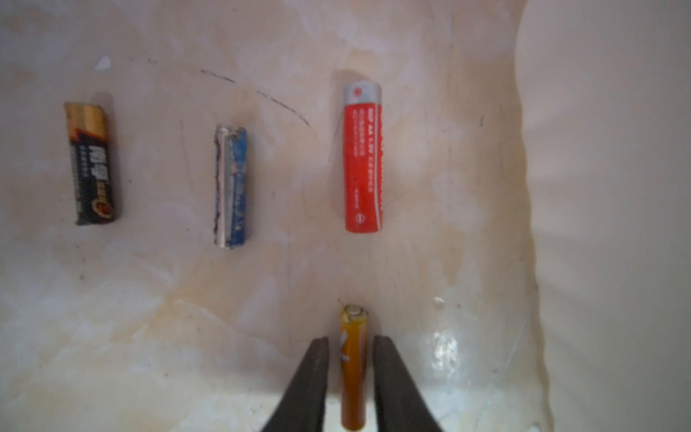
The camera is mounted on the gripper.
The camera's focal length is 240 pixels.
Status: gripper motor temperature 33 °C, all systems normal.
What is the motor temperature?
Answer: 33 °C
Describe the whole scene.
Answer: A black-and-gold battery, a worn blue and silver one and a red one with a silver end lie in a row on a cream, marbled surface. Below them, an orange-yellow battery sits between two dark gripper fingers. A smooth whitish object fills the right side of the view.
How far into the scene is the orange battery at (353, 367), counting from the camera?
Answer: about 9.3 cm
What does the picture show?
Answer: Four cylindrical batteries lie on a pale marbled surface, with dark gripper fingers around the one at the bottom.
